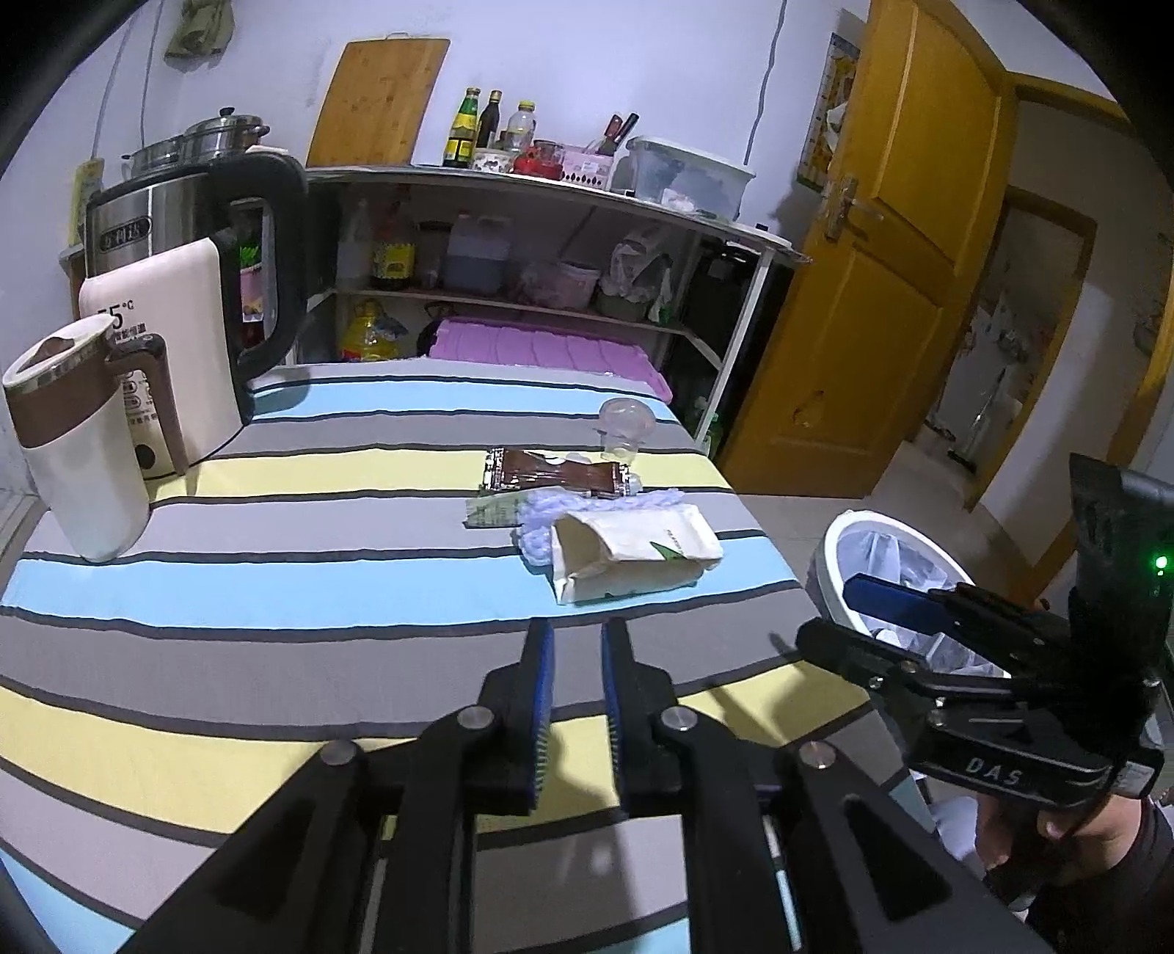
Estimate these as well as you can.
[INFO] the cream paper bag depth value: 0.213 m
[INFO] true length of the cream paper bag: 0.092 m
